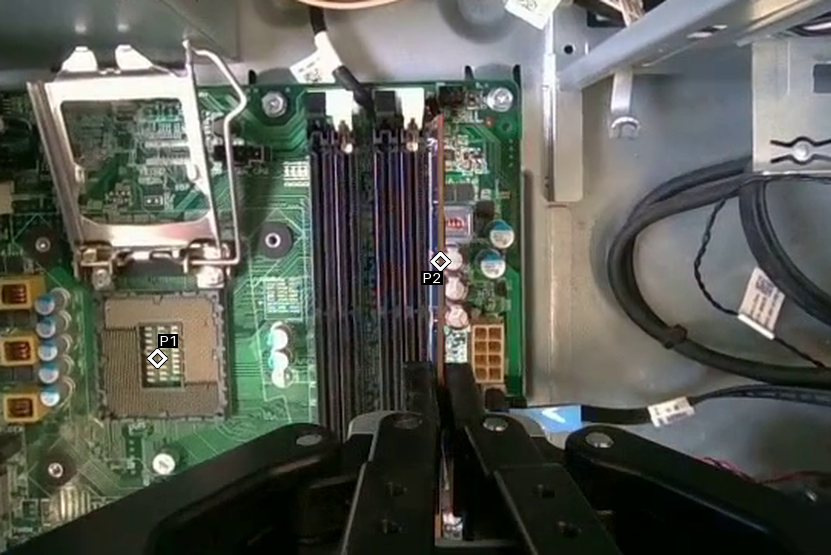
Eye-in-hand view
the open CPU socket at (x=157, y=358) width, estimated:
3.9 centimetres
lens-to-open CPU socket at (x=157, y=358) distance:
19.7 centimetres
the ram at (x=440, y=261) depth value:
19.0 centimetres
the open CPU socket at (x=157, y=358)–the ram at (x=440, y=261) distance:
9.7 centimetres
